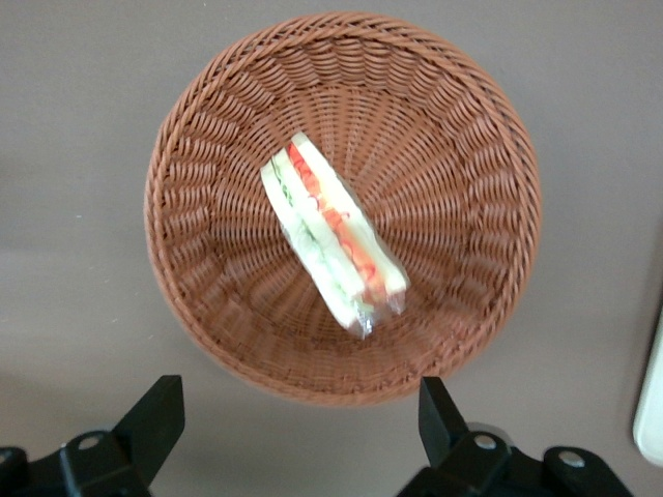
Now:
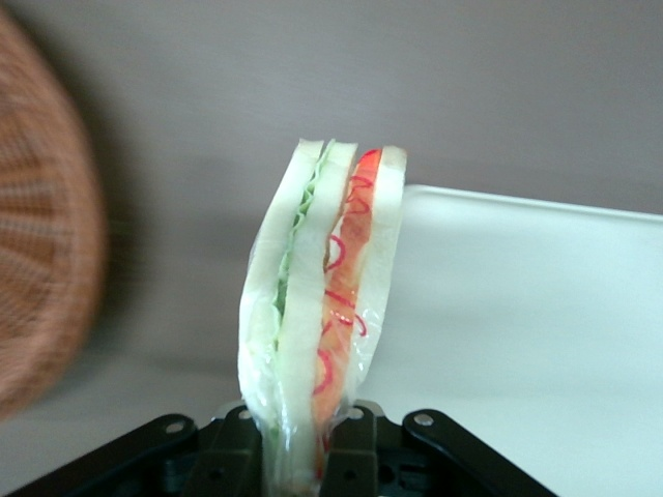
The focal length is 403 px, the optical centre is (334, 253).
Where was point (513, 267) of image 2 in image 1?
out of view
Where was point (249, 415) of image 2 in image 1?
on the gripper
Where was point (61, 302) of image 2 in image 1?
[517, 291]
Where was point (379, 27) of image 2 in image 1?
out of view
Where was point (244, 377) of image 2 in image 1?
moved
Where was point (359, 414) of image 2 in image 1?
on the gripper
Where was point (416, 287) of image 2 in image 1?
out of view
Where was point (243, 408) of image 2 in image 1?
on the gripper
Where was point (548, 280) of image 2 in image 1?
out of view
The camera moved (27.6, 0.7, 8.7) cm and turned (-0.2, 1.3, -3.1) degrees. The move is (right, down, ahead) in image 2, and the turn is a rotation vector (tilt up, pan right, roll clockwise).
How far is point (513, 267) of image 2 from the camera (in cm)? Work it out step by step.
Same point in image 1: out of view, so can't triangulate
Depth ≈ 27.1 cm
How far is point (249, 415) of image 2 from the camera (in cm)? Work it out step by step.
Same point in image 1: it moves with the camera, so can't triangulate
Depth ≈ 11.8 cm
